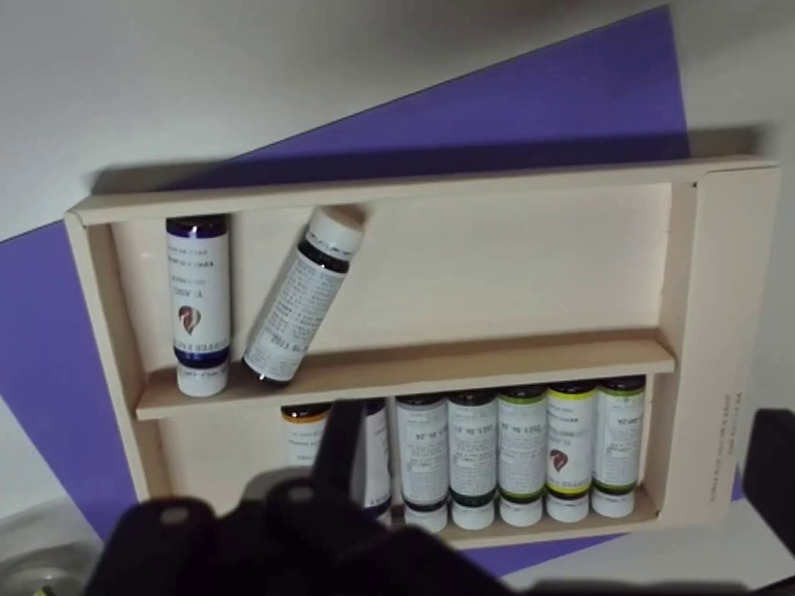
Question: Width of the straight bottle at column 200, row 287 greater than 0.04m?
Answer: No.

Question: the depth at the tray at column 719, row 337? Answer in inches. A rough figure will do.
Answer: 13

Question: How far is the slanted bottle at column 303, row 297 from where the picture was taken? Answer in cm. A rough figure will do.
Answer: 30

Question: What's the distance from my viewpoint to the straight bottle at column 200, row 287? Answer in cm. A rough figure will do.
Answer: 29

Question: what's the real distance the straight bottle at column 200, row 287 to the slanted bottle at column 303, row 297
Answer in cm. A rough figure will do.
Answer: 4

